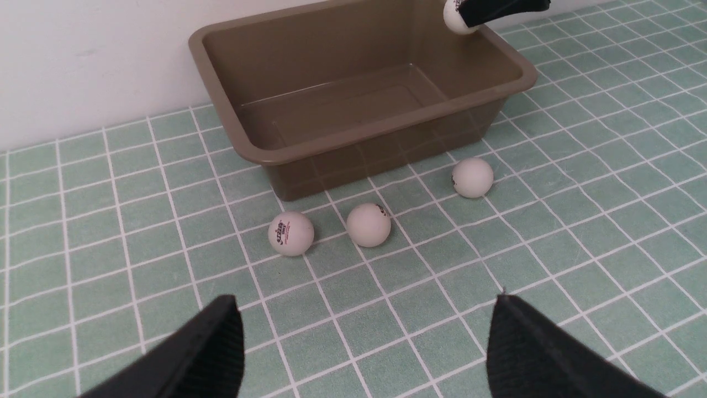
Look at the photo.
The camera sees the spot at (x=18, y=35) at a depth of 462mm.
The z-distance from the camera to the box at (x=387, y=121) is 435mm.
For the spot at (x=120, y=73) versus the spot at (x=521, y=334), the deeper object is the spot at (x=120, y=73).
